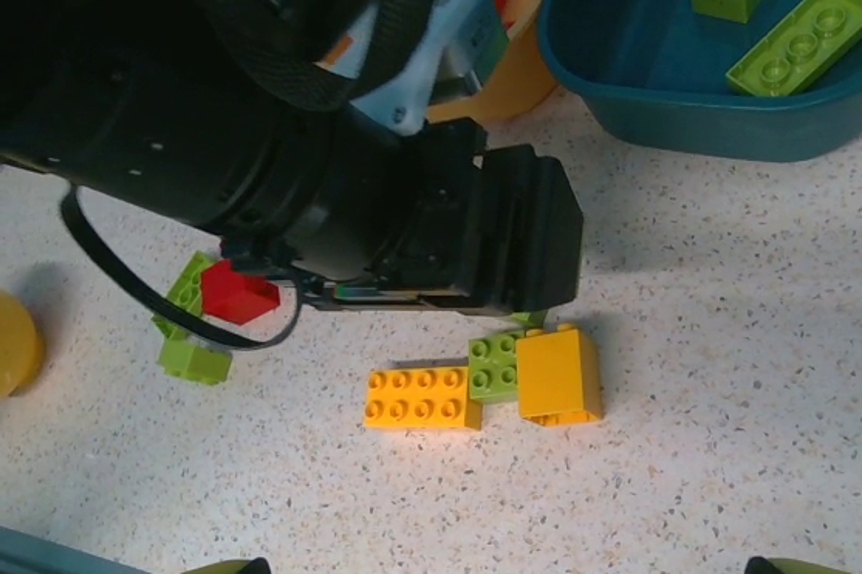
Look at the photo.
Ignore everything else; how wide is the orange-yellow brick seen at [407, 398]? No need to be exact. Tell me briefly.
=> About 0.03 m across.
